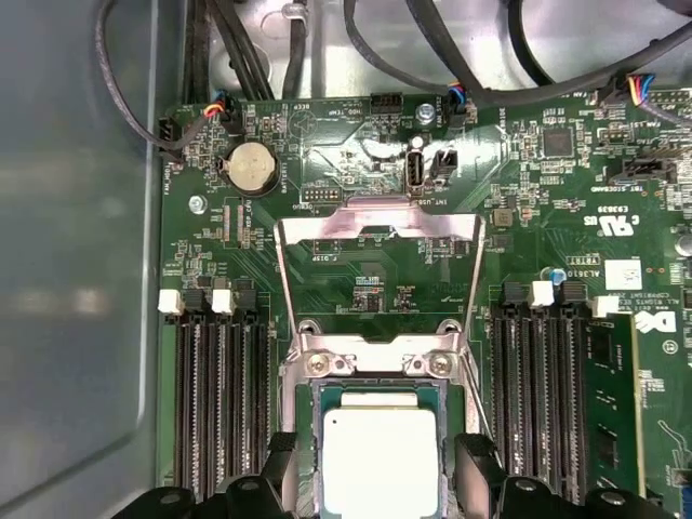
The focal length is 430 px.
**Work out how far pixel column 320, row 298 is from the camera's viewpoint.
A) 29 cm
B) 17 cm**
B

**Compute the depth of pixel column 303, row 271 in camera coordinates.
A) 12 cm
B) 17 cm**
B

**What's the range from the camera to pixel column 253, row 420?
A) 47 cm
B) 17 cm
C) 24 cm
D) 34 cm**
B

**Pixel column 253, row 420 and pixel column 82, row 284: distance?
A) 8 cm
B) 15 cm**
A

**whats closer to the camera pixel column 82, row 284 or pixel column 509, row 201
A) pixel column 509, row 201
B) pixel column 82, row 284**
B

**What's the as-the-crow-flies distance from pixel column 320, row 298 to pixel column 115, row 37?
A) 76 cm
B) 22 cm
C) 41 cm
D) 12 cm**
D

